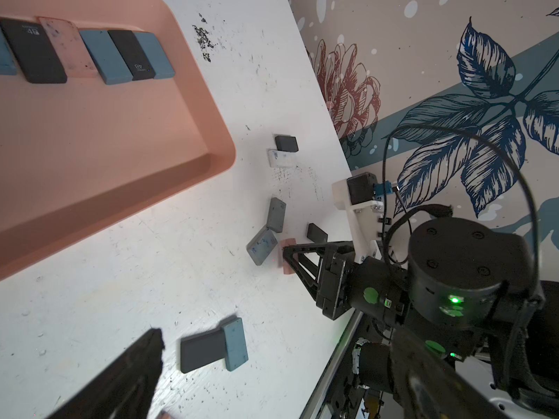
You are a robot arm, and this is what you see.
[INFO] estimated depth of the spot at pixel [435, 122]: 47 cm.
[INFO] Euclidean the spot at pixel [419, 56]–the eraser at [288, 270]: 45 cm.
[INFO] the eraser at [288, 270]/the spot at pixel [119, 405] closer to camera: The spot at pixel [119, 405].
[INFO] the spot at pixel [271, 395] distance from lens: 30 cm.
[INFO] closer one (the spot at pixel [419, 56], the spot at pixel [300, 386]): The spot at pixel [300, 386].
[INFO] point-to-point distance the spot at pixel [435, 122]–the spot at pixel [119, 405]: 58 cm.
